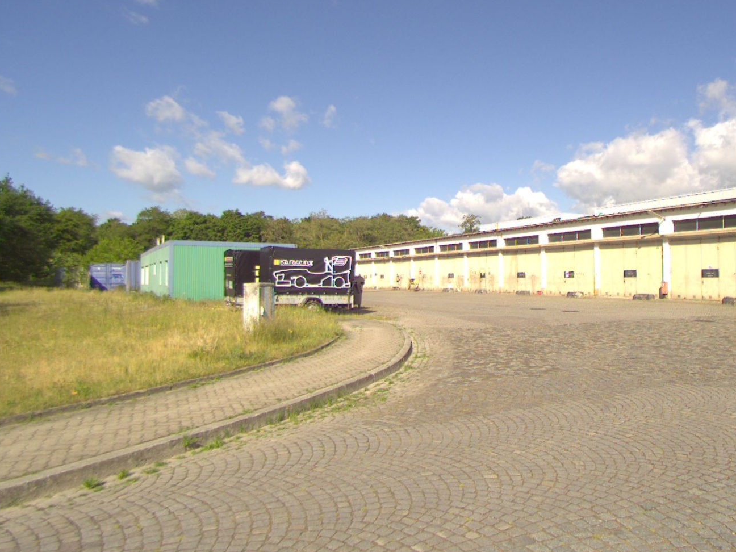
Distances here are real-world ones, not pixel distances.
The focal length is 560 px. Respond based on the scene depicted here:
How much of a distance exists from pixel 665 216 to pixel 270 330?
31283 millimetres

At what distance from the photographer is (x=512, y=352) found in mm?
10568

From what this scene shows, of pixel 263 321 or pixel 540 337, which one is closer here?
pixel 263 321

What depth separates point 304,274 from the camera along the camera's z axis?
789 inches

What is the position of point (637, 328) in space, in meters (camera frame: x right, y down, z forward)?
(7.15, 1.35, 14.19)

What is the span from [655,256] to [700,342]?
86.2ft

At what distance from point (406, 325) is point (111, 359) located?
916cm

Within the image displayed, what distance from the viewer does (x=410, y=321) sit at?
680 inches

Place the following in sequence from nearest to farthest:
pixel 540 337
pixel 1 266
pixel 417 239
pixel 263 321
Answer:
pixel 263 321
pixel 540 337
pixel 417 239
pixel 1 266

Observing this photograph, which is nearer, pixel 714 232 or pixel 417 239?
pixel 714 232

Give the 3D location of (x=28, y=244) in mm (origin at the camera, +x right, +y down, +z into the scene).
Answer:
(-45237, -4196, 81031)

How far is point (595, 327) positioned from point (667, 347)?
3.80 m

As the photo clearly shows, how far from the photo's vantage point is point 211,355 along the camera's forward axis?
8.80 metres

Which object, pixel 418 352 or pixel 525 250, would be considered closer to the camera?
pixel 418 352

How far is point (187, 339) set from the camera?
9173 millimetres

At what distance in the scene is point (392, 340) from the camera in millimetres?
12006

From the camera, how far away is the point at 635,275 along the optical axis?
3602 cm

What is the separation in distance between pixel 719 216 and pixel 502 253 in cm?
2117

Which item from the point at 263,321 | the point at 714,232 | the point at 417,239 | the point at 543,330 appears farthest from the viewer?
the point at 417,239

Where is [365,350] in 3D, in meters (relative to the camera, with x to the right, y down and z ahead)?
(-0.02, 1.32, 10.42)

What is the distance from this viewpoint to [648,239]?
3496 cm

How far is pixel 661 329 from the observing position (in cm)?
1374

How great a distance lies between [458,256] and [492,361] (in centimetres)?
4796
